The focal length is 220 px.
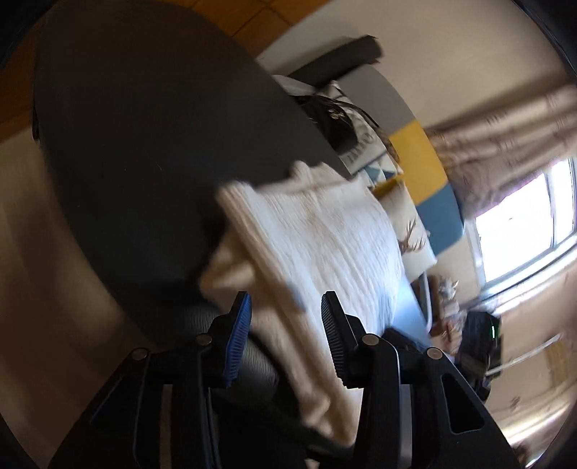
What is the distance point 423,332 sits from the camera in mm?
577

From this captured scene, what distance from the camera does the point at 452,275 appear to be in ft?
4.361

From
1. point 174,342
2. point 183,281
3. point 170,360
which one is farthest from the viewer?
point 183,281

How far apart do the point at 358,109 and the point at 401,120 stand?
237 mm

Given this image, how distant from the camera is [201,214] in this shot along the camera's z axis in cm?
15.8

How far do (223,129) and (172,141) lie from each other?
0.077m

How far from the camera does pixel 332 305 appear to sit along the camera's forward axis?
0.105 m

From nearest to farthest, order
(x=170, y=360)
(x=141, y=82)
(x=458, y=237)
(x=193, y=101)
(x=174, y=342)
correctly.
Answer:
(x=170, y=360), (x=174, y=342), (x=141, y=82), (x=193, y=101), (x=458, y=237)

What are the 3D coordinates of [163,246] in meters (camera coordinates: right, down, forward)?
(-0.077, 0.003, 0.126)

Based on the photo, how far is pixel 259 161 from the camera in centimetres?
24.3

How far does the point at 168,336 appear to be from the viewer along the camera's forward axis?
10.6cm

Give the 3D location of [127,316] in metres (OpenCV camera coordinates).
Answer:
(-0.085, 0.041, 0.093)

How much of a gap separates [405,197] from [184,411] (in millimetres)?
1059

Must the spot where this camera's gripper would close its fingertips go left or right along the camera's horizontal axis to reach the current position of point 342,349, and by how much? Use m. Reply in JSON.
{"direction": "right", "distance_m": 0.023}

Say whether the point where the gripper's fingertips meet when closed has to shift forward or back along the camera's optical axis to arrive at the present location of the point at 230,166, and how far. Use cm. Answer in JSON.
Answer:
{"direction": "forward", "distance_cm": 7.4}

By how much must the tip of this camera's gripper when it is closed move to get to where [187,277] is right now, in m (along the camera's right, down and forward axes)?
(-0.062, -0.012, 0.000)

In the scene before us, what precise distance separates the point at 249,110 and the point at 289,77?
885 millimetres

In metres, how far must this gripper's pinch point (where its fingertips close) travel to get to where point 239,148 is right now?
0.175

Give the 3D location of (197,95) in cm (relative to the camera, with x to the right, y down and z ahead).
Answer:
(-10.4, -17.4, 20.8)

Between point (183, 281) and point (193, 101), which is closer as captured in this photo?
point (183, 281)

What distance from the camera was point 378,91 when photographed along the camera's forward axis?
0.783 metres

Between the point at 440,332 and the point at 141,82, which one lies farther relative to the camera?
the point at 440,332

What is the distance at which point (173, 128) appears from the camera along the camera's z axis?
165 millimetres

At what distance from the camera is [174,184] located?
148mm

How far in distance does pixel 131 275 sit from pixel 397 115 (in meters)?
1.114

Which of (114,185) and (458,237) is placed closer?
(114,185)

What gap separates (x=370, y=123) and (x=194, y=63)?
79.7 centimetres
